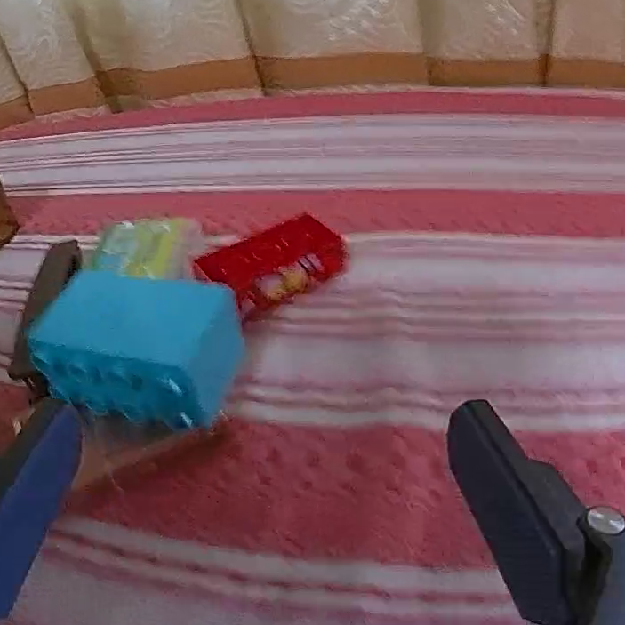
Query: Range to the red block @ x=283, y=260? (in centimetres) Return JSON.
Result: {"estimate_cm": 23.9}
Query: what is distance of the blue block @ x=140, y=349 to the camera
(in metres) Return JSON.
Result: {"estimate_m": 0.162}
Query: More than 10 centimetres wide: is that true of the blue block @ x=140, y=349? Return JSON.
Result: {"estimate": false}
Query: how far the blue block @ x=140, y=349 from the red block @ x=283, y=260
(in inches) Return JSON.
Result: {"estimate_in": 3.7}
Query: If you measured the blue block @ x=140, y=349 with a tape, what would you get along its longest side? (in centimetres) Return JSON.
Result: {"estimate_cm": 7.4}
